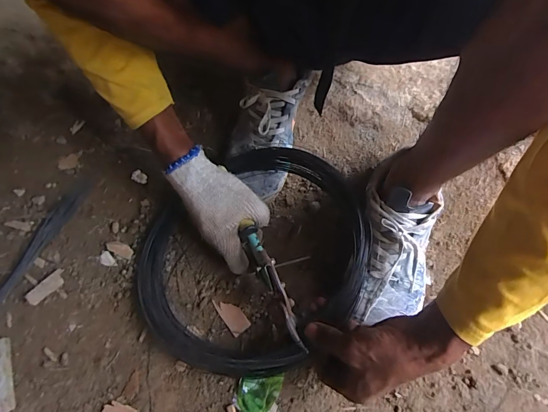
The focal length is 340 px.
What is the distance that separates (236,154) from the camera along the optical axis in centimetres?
54.5

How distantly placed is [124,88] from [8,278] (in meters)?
0.330

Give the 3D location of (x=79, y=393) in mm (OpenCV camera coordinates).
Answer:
(-236, 228, 414)

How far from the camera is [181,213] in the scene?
52.9 cm

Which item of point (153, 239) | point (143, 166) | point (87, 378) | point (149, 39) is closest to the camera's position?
point (149, 39)

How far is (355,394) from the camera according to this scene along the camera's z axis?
34.9 cm

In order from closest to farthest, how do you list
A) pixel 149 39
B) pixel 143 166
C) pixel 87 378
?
pixel 149 39
pixel 87 378
pixel 143 166

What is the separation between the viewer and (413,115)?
57.3 centimetres

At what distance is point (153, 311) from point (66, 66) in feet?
1.560

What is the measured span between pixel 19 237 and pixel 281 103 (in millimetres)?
445

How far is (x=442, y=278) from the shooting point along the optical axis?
497 millimetres

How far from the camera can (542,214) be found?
26.7 cm

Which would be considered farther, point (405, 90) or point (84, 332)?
point (405, 90)

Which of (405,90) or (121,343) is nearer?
(121,343)

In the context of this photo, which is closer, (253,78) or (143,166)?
(253,78)

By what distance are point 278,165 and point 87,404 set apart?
0.394 m

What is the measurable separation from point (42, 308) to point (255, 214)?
1.063ft

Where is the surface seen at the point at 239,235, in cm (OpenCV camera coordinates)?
(-4.4, 3.6, 42.8)

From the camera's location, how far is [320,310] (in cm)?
41.5

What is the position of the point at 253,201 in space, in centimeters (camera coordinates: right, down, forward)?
(-2.5, -0.6, 41.3)

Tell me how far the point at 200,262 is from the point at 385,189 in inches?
11.01

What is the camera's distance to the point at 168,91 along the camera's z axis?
397mm

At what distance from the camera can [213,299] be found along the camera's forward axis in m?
0.472
